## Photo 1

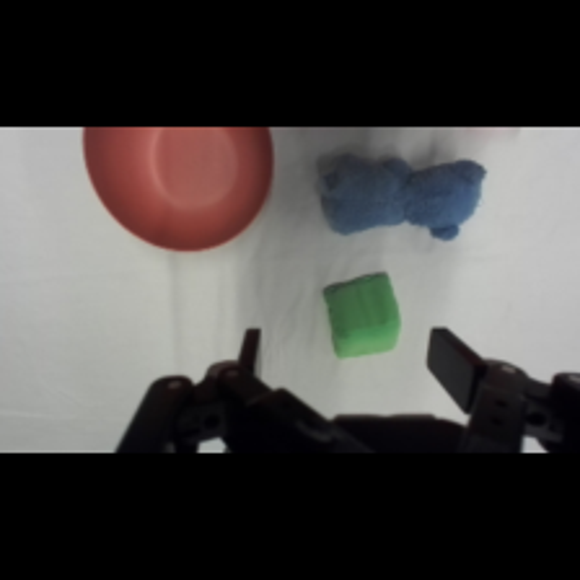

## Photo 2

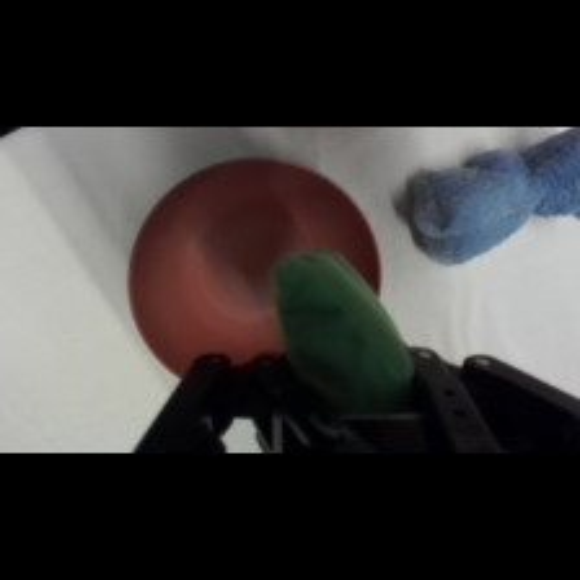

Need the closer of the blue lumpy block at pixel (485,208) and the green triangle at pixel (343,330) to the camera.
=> The green triangle
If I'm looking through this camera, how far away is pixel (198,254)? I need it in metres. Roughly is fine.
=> 0.26 m
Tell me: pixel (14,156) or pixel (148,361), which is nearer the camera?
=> Pixel (14,156)
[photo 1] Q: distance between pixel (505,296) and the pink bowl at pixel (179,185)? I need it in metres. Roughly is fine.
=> 0.43 m
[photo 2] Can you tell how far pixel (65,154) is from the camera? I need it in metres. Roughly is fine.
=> 0.23 m
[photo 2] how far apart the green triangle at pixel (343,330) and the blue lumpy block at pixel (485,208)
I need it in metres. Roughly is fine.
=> 0.19 m
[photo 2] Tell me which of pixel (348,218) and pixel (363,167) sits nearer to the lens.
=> Pixel (348,218)
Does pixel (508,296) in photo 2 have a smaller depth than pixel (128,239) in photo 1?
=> Yes
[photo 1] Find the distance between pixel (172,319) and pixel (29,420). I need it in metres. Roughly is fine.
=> 0.28 m
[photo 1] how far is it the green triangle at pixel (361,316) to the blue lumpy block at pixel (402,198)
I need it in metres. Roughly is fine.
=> 0.14 m
